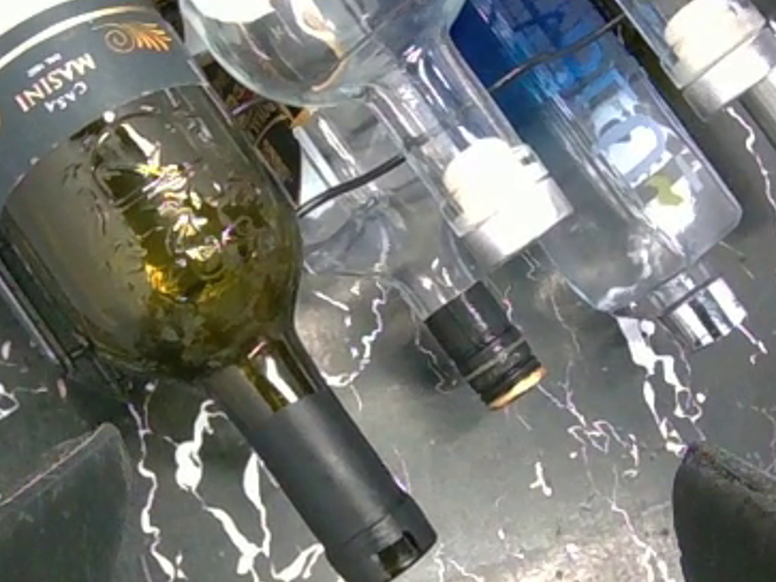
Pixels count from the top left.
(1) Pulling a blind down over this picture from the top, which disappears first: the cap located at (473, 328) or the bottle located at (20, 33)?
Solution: the bottle
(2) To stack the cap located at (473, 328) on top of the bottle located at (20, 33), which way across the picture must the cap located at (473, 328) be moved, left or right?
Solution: left
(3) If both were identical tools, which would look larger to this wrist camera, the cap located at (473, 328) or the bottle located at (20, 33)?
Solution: the bottle
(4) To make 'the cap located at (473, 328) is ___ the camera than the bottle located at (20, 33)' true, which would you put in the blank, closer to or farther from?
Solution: farther from
